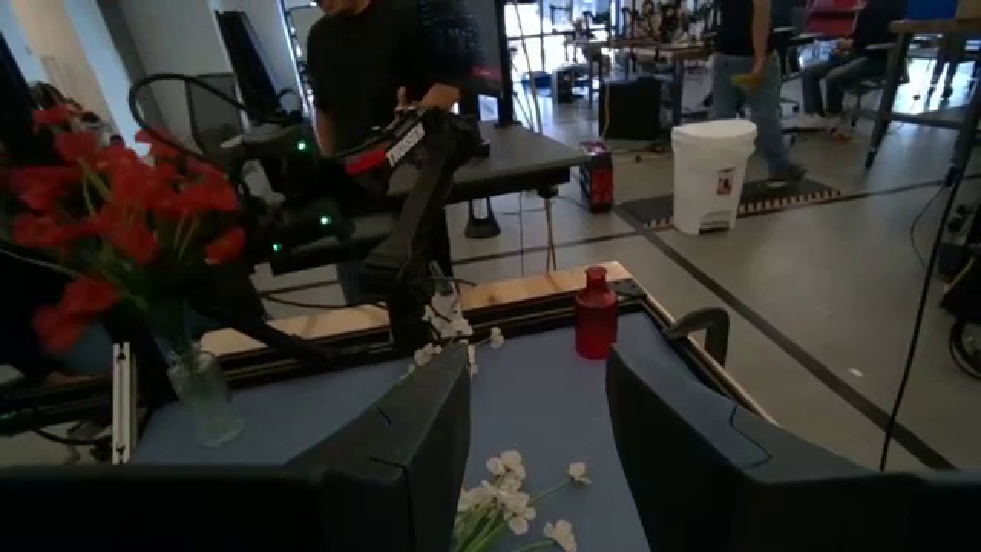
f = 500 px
width of the small red vase? Give it in cm. Format: JSON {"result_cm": 5.4}
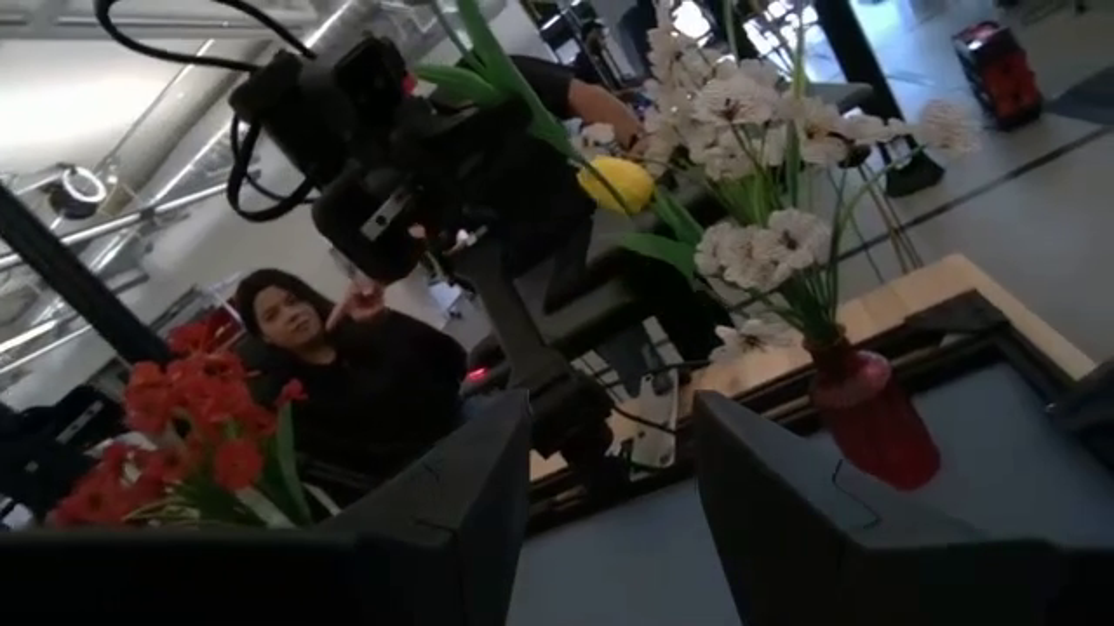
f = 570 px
width of the yellow tulip? Give it in cm. Format: JSON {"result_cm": 3.1}
